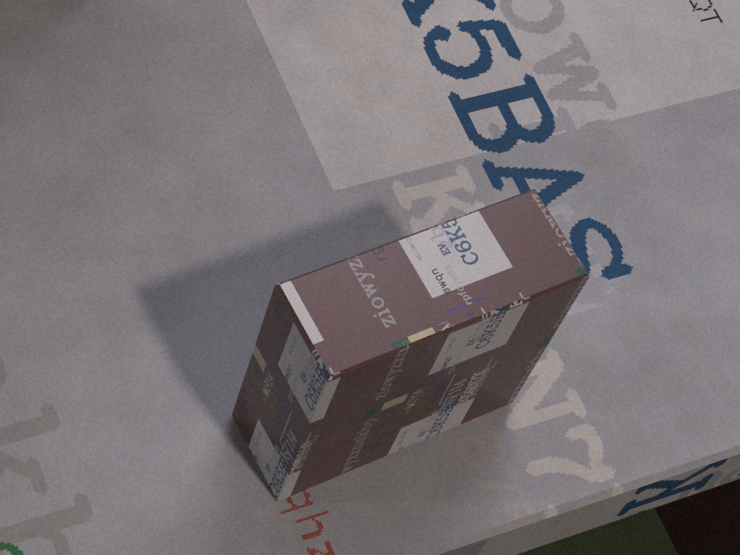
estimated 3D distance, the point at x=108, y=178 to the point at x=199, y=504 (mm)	105
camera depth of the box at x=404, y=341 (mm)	475
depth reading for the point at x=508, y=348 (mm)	515
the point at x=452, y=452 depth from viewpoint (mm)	549
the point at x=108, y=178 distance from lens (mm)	570
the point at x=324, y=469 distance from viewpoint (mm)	526
